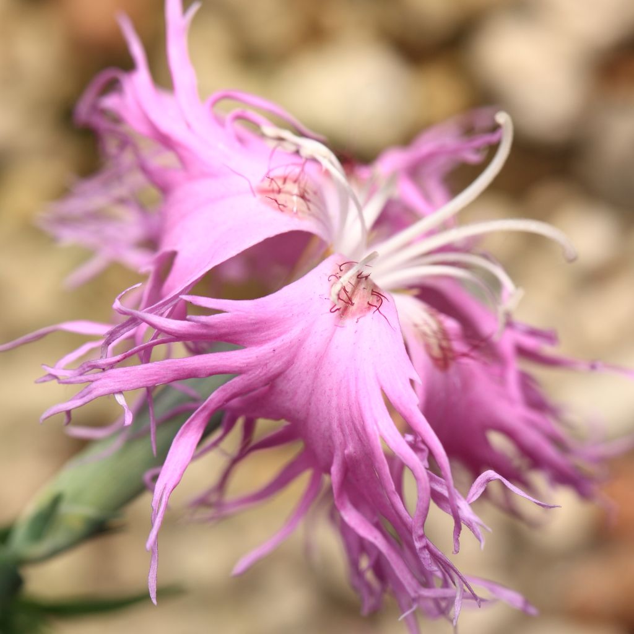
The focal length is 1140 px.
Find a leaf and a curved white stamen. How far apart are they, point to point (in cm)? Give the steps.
Leaf: at (91, 603), depth ≈ 7.9 cm
Curved white stamen: at (478, 231), depth ≈ 6.7 cm
Difference across the image ≈ 3.5 cm
Depth difference = 7.9 − 6.7 = 1.2 cm
Total distance = √(difference across the image² + depth difference²) = √(3.5² + 1.2²) = 3.7 cm
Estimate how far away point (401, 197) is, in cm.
7.8
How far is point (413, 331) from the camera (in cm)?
6.7
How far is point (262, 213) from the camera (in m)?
0.065
